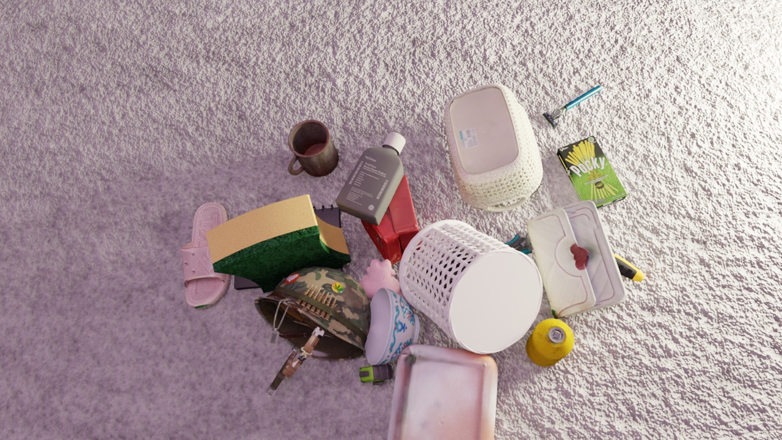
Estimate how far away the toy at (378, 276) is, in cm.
112.3
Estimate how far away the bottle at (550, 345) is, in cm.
99.2
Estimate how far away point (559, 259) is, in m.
1.013
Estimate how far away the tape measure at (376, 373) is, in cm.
106.4
